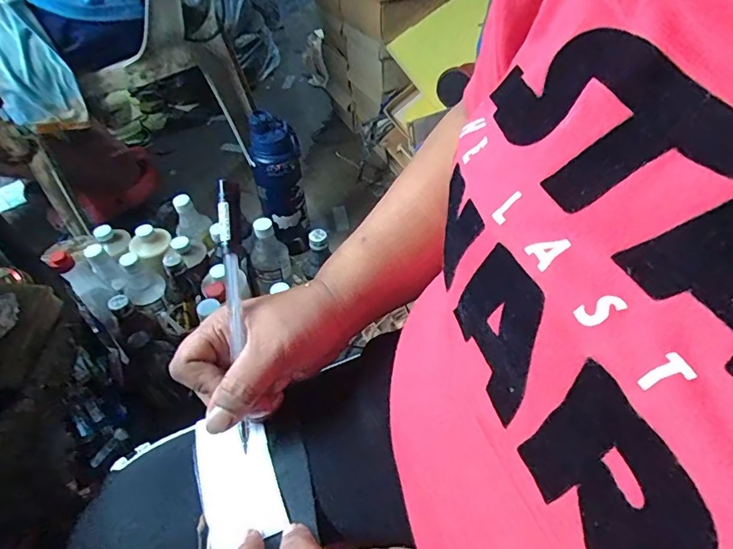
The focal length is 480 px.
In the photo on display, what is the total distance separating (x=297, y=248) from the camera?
3.271 ft

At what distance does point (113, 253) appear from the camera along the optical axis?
0.83 meters

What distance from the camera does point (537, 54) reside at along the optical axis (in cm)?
19.9

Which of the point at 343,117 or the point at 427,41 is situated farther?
the point at 343,117

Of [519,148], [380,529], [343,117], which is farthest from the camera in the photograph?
[343,117]

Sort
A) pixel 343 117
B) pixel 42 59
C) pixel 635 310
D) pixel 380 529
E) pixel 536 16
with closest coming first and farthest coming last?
pixel 635 310, pixel 536 16, pixel 380 529, pixel 42 59, pixel 343 117

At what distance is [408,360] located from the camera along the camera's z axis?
269 mm

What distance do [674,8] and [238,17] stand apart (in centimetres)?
152.3

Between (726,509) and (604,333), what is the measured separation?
4.6cm

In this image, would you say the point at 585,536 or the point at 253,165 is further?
the point at 253,165

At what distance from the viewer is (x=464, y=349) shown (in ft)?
0.65

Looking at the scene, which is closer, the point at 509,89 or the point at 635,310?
the point at 635,310

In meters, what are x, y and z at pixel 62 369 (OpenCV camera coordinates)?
(-0.333, 0.104, 0.521)

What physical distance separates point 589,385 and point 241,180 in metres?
1.21

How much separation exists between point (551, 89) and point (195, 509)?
283mm

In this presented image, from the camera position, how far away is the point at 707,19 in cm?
14.0

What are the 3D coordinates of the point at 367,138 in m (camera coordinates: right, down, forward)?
(0.001, -0.313, 1.090)

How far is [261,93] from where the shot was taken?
145.8 centimetres

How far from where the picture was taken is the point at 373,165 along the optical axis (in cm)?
114.1

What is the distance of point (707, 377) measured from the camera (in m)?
0.11

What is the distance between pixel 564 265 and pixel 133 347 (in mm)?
652

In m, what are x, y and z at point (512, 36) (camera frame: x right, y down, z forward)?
(0.067, -0.109, 0.218)

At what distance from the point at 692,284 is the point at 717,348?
0.02 meters
